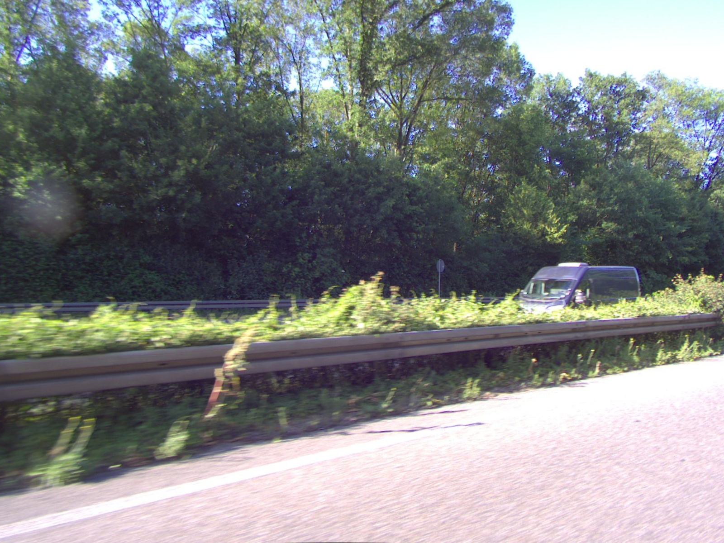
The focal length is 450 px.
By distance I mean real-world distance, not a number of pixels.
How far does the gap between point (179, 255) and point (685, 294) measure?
18.7 metres

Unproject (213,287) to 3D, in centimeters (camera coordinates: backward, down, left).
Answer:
(-2110, 72, 716)

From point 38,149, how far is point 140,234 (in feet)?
16.3

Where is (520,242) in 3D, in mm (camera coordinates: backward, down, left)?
(-33810, -2069, -11718)

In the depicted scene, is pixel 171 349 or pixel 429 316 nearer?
pixel 171 349

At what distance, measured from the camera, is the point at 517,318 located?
6.86 meters

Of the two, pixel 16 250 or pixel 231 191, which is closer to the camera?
pixel 16 250

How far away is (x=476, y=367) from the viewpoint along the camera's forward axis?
637 centimetres

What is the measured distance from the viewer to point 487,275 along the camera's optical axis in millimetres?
32832

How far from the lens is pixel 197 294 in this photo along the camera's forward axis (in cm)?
2064

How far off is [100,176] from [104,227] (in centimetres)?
216

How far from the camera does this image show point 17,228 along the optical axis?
1644 cm

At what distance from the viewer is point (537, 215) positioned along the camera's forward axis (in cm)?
3433

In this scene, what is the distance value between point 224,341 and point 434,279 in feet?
85.4

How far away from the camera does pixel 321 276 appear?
24.5 meters

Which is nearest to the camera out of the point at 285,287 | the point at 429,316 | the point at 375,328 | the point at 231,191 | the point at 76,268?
the point at 375,328

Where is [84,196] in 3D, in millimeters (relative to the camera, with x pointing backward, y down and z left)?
(-18832, -3131, 12073)

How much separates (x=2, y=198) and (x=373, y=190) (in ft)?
55.6

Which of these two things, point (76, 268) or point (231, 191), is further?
point (231, 191)

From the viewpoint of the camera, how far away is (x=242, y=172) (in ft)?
76.6

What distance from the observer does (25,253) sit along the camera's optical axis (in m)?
16.5

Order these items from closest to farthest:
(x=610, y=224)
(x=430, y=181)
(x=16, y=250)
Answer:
(x=16, y=250), (x=430, y=181), (x=610, y=224)

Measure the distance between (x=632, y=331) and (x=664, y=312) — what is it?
844mm
